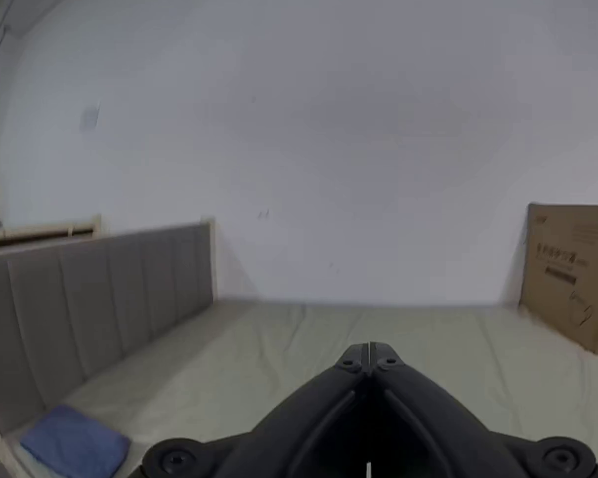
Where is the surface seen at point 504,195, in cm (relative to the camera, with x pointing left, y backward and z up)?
(-93.8, -104.5, 20.2)

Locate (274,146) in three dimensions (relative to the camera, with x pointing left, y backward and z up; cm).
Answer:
(12.7, -126.9, 42.6)

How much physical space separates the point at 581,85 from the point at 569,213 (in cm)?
92.6

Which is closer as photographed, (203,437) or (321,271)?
(203,437)

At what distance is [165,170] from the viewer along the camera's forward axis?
140.7 centimetres

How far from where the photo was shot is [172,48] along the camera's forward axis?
133.5 cm

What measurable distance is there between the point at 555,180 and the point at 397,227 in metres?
0.875

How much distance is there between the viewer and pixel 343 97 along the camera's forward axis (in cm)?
117.0

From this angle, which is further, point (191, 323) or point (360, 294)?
point (360, 294)

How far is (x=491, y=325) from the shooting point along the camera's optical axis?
0.882 m

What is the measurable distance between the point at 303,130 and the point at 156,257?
2.681ft

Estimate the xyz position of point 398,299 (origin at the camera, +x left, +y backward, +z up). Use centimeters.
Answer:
(-44.8, -121.2, -28.3)

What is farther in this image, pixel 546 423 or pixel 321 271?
pixel 321 271

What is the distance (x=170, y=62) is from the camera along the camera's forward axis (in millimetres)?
1343

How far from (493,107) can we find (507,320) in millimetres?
992

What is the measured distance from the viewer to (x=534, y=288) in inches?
37.01

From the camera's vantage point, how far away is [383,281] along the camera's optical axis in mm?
1221

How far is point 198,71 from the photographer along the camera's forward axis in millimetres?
1310

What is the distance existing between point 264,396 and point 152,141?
1.407 meters

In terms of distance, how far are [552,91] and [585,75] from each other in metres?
0.337

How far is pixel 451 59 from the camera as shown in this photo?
1021mm
